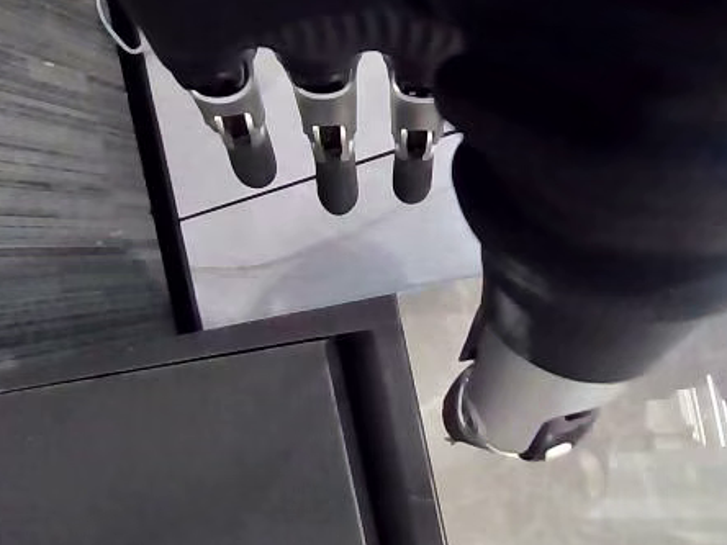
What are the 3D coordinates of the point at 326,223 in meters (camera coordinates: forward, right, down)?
(0.734, -0.054, -0.073)

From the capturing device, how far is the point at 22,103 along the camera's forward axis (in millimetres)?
687

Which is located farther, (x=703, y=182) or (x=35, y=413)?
(x=35, y=413)

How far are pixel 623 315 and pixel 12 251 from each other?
0.74 meters

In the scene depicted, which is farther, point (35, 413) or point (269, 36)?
point (35, 413)

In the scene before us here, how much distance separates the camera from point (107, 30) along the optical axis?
32.68 inches

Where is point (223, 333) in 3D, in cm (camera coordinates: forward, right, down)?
(26.0, -7.2, 3.1)

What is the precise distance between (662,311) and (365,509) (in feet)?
0.67

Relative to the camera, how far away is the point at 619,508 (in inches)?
7.36

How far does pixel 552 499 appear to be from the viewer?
197mm

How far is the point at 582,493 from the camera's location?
7.56 inches

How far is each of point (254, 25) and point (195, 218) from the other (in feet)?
2.61

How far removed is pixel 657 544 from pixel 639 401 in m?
0.06

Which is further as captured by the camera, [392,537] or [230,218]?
[230,218]

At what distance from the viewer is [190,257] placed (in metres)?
0.83

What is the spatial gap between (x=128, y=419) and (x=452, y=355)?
194mm

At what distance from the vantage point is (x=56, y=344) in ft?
2.17

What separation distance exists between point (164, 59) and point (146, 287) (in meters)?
0.78

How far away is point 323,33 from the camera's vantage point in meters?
0.07

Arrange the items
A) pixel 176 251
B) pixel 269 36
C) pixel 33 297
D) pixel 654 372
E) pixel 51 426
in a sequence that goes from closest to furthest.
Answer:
pixel 269 36 < pixel 654 372 < pixel 51 426 < pixel 33 297 < pixel 176 251

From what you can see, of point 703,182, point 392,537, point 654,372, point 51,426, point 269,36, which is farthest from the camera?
point 51,426

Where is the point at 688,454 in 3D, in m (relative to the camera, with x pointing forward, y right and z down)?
(0.176, 0.120, 0.067)

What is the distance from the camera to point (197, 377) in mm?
266
